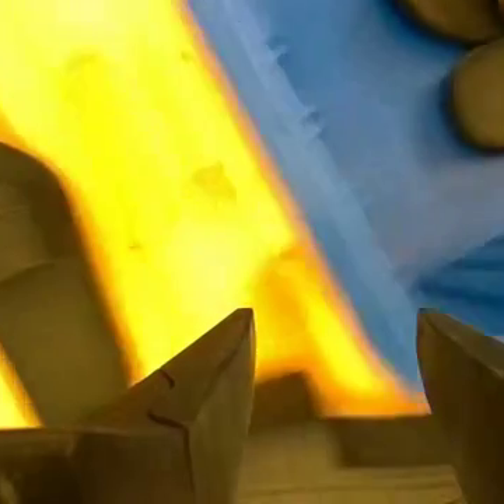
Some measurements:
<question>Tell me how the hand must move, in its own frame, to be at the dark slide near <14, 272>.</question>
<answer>0.199 m left, 0.061 m down and 0.174 m forward</answer>
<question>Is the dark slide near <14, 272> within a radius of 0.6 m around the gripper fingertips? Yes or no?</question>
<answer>Yes</answer>
